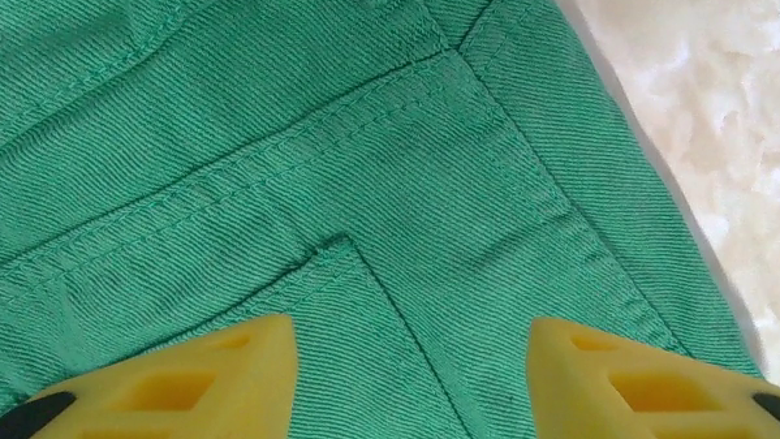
Looking at the gripper, is the green cloth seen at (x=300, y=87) off to its left or its right? Format: JSON
=> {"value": "left"}
What's the approach-axis offset to the green cloth from the fingertips, in centimeters? Format: JSON
=> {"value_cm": 7.8}
